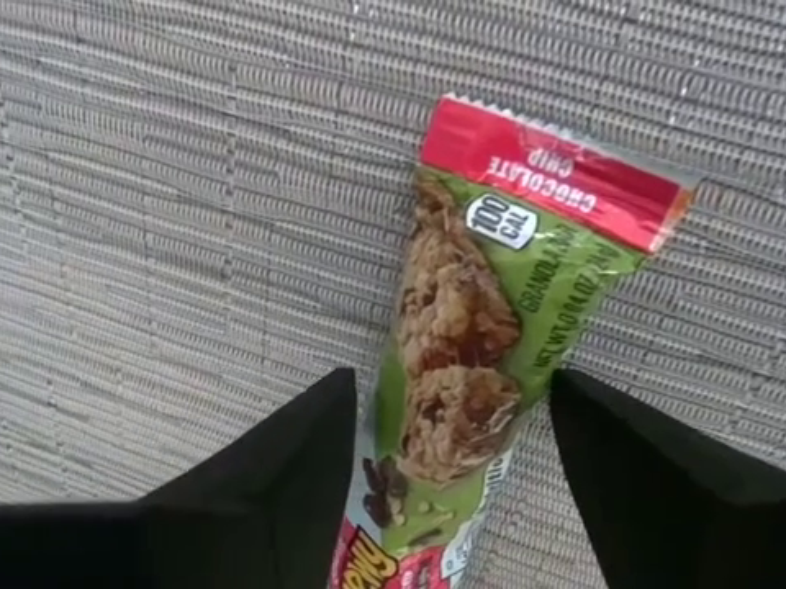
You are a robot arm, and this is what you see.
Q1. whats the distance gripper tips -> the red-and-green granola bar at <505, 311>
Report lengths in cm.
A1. about 2.9 centimeters

